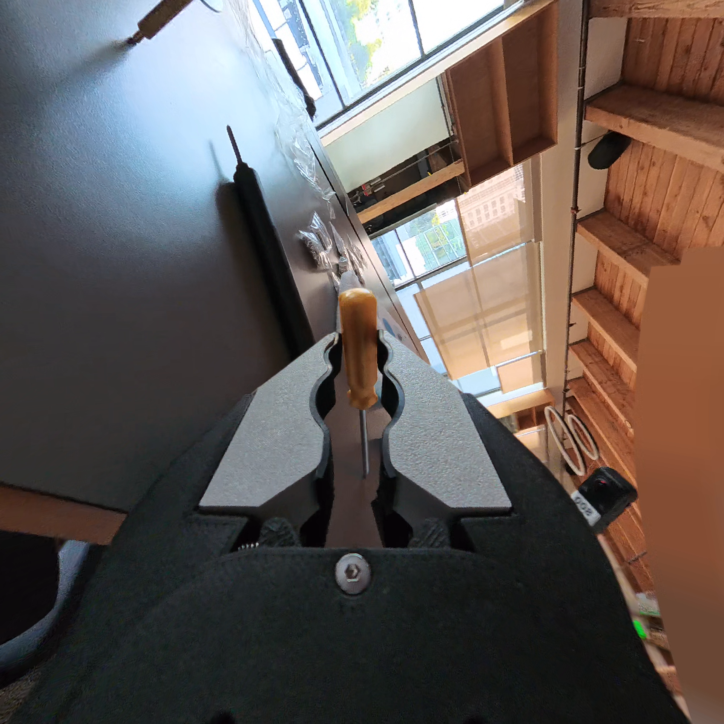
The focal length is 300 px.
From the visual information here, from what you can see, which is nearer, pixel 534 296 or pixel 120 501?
pixel 120 501

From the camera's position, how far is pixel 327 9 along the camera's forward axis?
2480 millimetres

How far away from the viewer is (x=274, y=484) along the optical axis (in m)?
0.068

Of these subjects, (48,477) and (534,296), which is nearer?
(48,477)

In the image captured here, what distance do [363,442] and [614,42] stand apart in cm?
410.1

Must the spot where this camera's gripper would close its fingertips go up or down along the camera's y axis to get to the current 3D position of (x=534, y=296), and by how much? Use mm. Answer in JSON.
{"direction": "up", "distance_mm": 967}

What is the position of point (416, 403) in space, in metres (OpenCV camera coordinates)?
(0.016, 0.012, 0.091)

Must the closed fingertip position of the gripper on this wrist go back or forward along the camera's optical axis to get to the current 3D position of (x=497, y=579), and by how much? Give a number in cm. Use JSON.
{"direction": "back", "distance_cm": 10.3}

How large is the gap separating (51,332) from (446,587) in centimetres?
10.5

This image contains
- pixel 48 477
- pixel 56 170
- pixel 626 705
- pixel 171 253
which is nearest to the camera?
pixel 626 705

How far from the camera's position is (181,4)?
0.147m

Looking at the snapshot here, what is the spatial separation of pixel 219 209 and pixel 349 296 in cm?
10.2

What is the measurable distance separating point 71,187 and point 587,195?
4.575m

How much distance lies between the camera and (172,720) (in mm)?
37

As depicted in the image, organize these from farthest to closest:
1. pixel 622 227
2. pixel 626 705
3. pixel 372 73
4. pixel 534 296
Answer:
pixel 534 296 → pixel 622 227 → pixel 372 73 → pixel 626 705

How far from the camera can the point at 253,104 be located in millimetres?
300

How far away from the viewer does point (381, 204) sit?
3.223 metres

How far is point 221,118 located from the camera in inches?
8.57

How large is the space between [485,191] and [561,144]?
2.468ft

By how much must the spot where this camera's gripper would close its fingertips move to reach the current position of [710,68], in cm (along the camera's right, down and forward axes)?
(233.3, -195.2, 187.9)

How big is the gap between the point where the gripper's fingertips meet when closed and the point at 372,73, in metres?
3.718

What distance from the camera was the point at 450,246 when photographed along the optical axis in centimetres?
409.3

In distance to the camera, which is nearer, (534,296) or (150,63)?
(150,63)

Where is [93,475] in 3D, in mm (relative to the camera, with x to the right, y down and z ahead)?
(-65, 28, 74)

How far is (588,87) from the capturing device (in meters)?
2.728

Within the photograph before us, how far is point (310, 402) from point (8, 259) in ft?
0.268

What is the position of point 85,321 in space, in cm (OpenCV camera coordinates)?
(-7.7, -1.1, 8.5)
